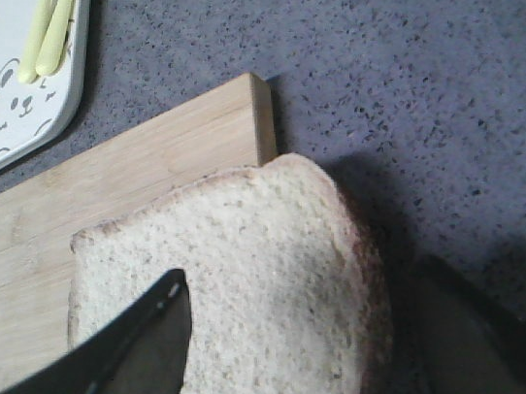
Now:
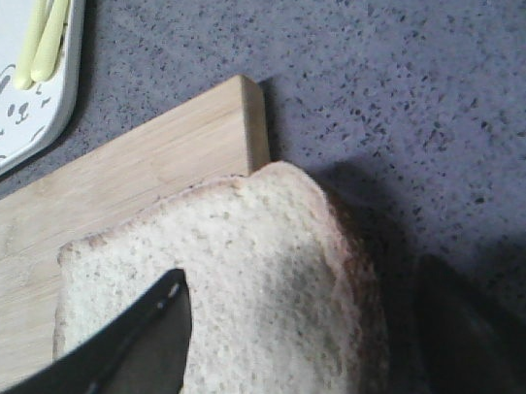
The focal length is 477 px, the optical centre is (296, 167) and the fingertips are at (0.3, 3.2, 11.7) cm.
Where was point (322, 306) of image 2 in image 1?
[332, 286]
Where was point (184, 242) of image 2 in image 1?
[199, 228]
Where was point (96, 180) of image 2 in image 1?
[105, 172]
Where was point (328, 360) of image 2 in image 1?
[338, 334]
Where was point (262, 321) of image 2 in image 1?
[275, 300]
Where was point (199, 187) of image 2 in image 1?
[213, 177]
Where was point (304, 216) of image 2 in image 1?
[315, 204]
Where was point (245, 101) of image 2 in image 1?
[254, 97]
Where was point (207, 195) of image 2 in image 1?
[220, 184]
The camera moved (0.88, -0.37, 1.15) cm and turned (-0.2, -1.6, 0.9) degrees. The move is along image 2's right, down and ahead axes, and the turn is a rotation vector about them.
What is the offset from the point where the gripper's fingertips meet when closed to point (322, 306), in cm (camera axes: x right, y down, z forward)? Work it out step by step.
Match in image 1: (332, 286)
Lens distortion: small
With the camera's turn undone = (332, 286) rotated by (0.2, 1.6, -0.9) degrees = (347, 284)
Parallax in x = 347 - 322 = 25 px
Pixels from centre = 347 - 296 = 51 px
Depth = (focal length × move right - pixels from centre × move ahead) / parallax = (477 × 0.88 - 51 × 1.15) / 25 = (419.76 - 58.65) / 25 = 361.11 / 25 = 14.4 cm
Right of the camera = (x - centre x) × depth / focal length = (322 - 296) × 14.4 / 477 = 0.8 cm
Down from the camera = (y - centre y) × depth / focal length = (306 - 167) × 14.4 / 477 = 4.2 cm
Offset = (right, down, depth) - fingertips = (0.8, 4.2, 14.4) - (0.3, 3.2, 11.7) = (0.5, 1.0, 2.7) cm
Would the fingertips close on that exact spot? no
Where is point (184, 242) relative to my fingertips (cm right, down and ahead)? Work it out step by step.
Match in image 1: (199, 228)
Lens distortion: small
With the camera's turn undone = (199, 228) rotated by (0.2, 1.6, -0.9) degrees = (214, 227)
Parallax in x = 214 - 184 = 30 px
Pixels from centre = 214 - 296 = -82 px
Depth = (focal length × move right - pixels from centre × move ahead) / parallax = (477 × 0.88 - (-82) × 1.15) / 30 = (419.76 - (-94.3)) / 30 = 514.06 / 30 = 17.1 cm
Right of the camera = (x - centre x) × depth / focal length = (184 - 296) × 17.1 / 477 = -4.0 cm
Down from the camera = (y - centre y) × depth / focal length = (242 - 167) × 17.1 / 477 = 2.7 cm
Offset = (right, down, depth) - fingertips = (-4.0, 2.7, 17.1) - (0.3, 3.2, 11.7) = (-4.3, -0.5, 5.4) cm
Would the fingertips close on that exact spot? no
